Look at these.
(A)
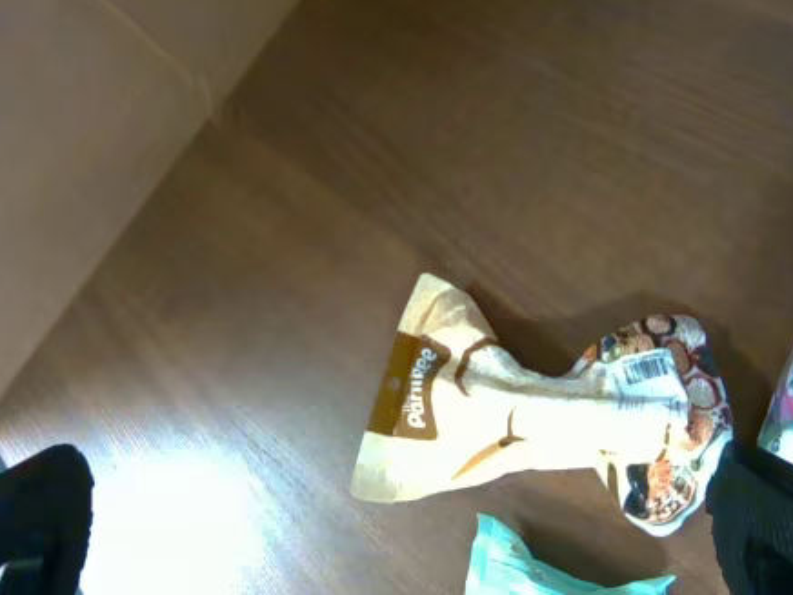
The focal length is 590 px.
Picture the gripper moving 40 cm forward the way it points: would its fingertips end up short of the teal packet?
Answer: no
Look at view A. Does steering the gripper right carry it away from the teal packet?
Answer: no
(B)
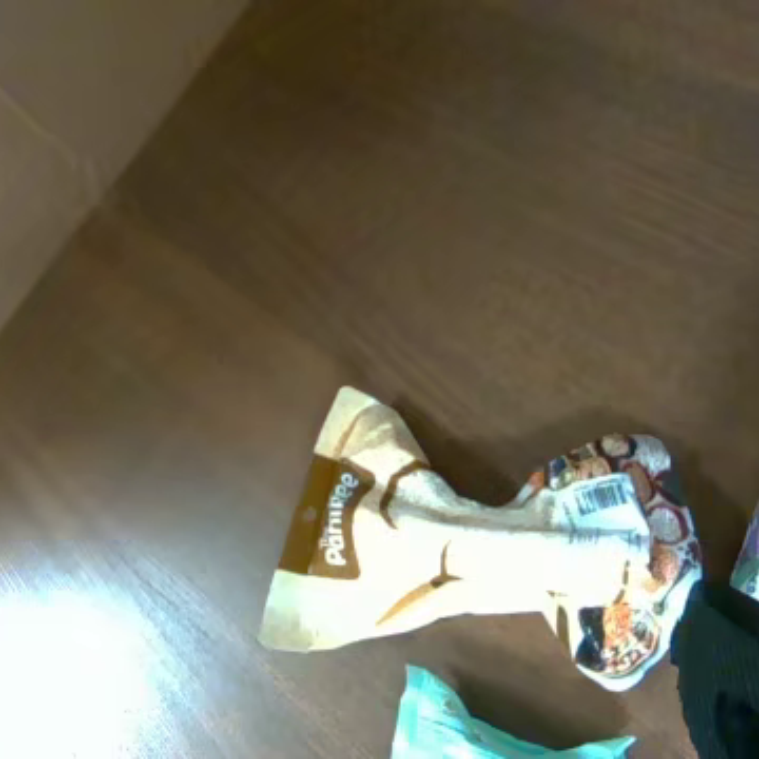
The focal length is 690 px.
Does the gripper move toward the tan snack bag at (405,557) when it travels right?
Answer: yes
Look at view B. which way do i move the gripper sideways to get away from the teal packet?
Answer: left
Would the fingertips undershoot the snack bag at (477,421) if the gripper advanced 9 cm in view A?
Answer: yes
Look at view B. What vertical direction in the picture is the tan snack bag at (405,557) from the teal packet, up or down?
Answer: up
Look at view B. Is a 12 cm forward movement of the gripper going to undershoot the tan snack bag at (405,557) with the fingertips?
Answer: yes
